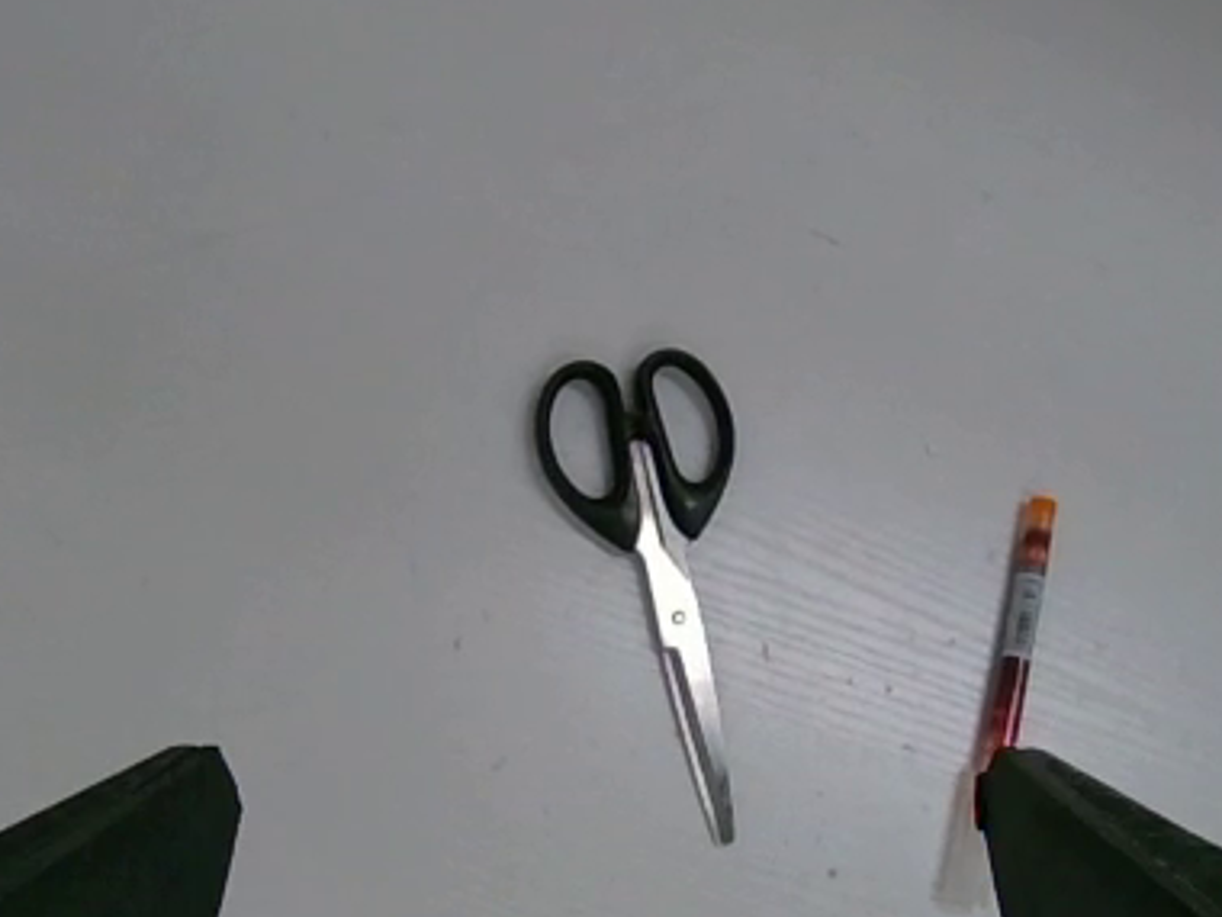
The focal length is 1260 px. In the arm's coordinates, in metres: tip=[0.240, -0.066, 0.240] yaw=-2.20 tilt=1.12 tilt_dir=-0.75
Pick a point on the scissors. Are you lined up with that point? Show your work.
Scissors: pixel (651, 503)
Going straight down, the gripper lands at: (448, 855)
Error right in the picture ≈ 0.059 m
Error up in the picture ≈ 0.109 m
Picture right, in the arm's axes = (cos(yaw), sin(yaw)) = (cos(-2.20), sin(-2.20)) = (-0.589, -0.808)
Picture up, in the arm's axes = (-sin(yaw), cos(yaw)) = (0.808, -0.589)
Move = error right * picture right + error up * picture up = 0.059 * (-0.589, -0.808) + 0.109 * (0.808, -0.589) = (0.053, -0.112) m
New position = tip + move = (0.240, -0.066) + (0.053, -0.112) = (0.293, -0.178) m
Length of the move = sqrt(0.053^2 + (-0.112)^2) = 0.124 m
Lined up (within 0.02 m)? 0.124 >= 0.02, so no
